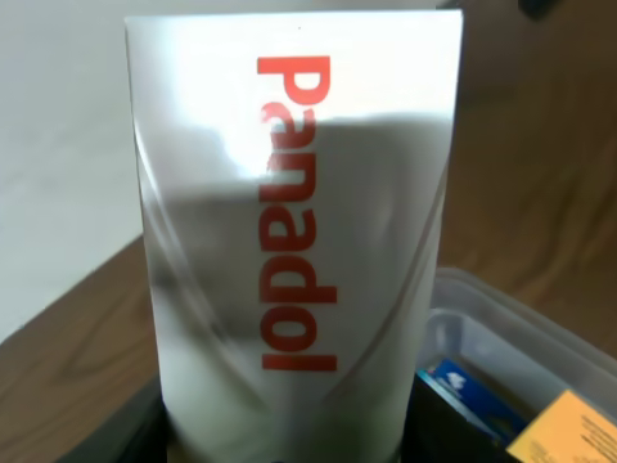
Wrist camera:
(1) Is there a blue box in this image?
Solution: Yes.
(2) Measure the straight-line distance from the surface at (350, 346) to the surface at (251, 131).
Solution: 3.6 cm.
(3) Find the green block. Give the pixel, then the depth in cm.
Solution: I can't tell, because I don't see any green block.
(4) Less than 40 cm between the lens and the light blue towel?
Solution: I don't see the light blue towel anywhere in the frame.
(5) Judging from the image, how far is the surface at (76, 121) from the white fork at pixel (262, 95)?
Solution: I can't tell, because I don't see any white fork.
